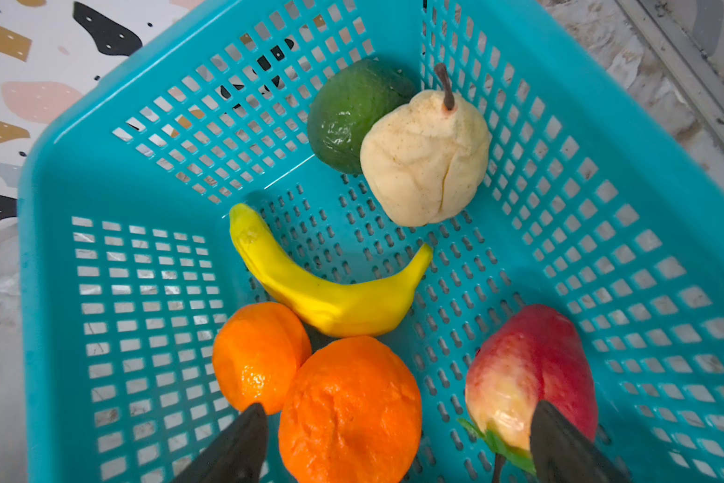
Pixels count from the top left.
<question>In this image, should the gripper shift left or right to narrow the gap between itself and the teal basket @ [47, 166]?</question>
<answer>Left</answer>
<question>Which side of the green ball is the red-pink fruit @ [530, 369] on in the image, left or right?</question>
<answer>Right</answer>
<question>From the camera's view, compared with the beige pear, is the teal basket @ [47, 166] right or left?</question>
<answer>Left</answer>
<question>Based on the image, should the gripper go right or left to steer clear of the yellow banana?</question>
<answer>Right</answer>
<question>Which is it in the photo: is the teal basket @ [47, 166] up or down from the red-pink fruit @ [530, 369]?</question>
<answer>Up</answer>
